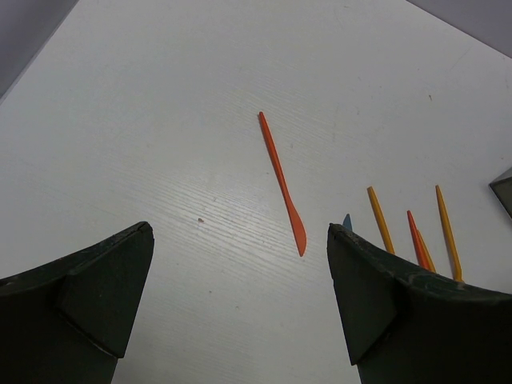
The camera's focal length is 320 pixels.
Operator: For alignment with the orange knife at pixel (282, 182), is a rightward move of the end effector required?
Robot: Yes
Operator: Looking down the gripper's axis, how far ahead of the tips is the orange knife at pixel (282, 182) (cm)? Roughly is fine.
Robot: 18 cm
